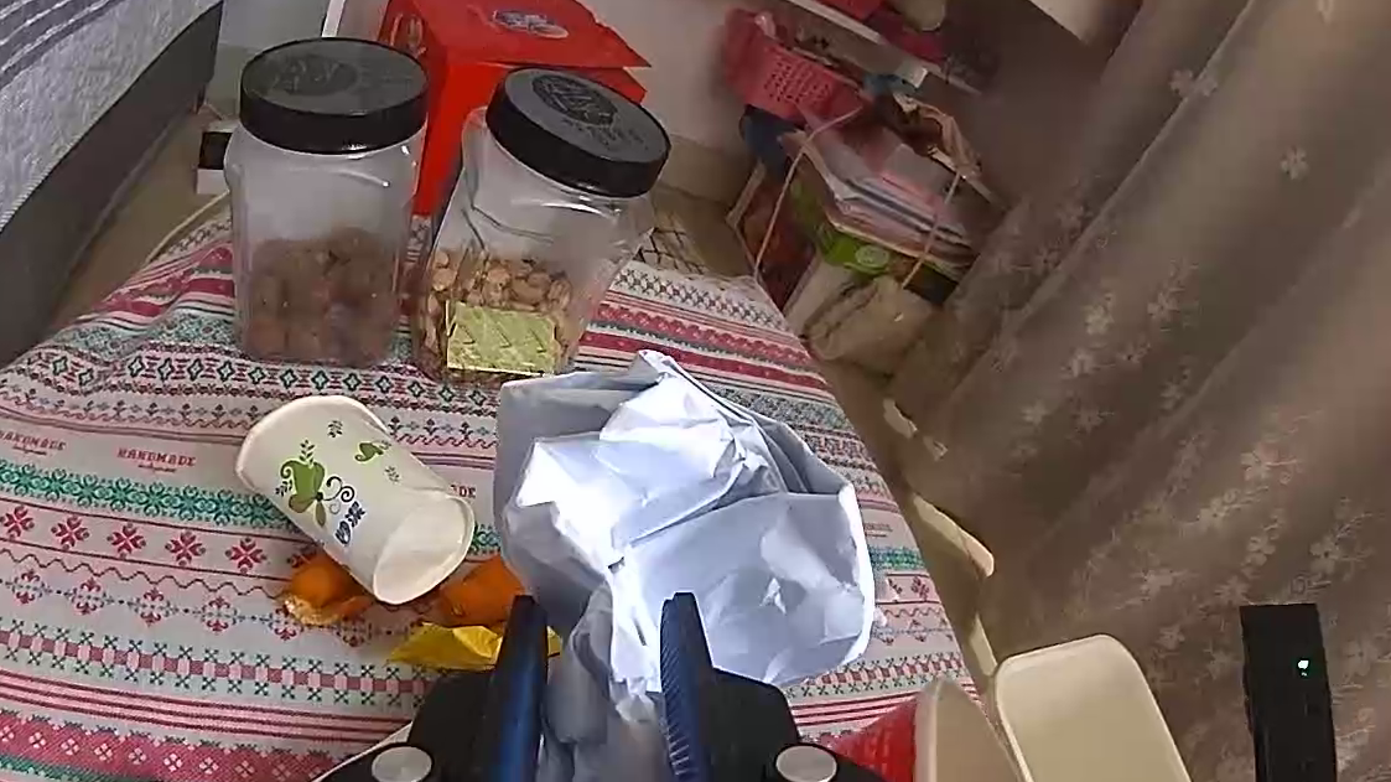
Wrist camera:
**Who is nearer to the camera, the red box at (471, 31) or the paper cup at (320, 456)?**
the paper cup

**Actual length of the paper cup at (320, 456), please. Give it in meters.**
0.099m

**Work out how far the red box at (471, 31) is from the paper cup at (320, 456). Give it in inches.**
27.9in

